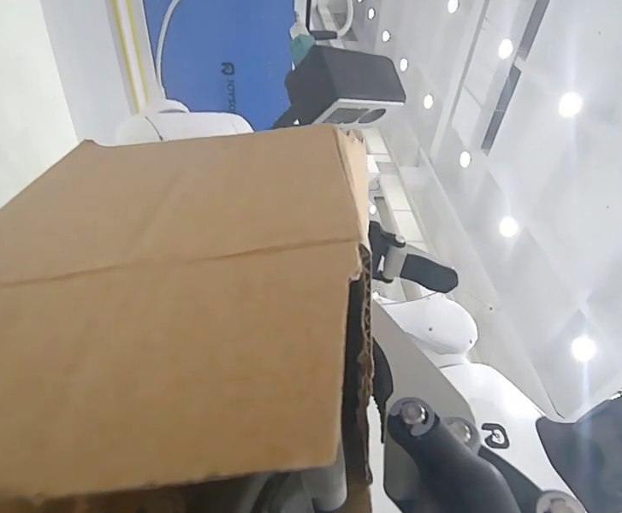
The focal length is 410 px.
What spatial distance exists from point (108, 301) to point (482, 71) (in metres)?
6.293

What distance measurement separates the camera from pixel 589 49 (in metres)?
4.033

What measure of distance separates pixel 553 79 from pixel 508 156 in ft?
3.169

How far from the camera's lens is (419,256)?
279 millimetres

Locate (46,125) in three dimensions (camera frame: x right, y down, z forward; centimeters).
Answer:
(-33.1, -16.3, 56.3)

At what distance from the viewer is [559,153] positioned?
14.443 ft

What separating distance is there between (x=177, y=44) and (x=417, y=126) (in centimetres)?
470.7

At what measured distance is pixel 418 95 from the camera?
6613 millimetres

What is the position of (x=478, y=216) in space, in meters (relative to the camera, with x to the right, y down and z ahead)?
(2.314, -0.564, 5.540)

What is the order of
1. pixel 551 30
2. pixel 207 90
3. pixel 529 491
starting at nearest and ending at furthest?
1. pixel 529 491
2. pixel 207 90
3. pixel 551 30

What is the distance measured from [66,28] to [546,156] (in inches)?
179.71

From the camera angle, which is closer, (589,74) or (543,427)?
(543,427)

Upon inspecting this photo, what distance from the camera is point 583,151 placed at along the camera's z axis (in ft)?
13.589

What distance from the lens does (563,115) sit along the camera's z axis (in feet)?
14.153

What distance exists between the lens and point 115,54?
8.966 feet

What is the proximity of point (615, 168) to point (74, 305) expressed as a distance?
4.917m

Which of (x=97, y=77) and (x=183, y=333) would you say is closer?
(x=183, y=333)

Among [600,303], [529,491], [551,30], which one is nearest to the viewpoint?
[529,491]

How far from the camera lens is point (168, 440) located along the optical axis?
5.6 cm

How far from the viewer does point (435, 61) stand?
618.6 centimetres

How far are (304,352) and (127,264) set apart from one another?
0.041 meters

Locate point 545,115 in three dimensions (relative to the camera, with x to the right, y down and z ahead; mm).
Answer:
(2665, -1626, 4545)

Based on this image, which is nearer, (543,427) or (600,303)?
(543,427)
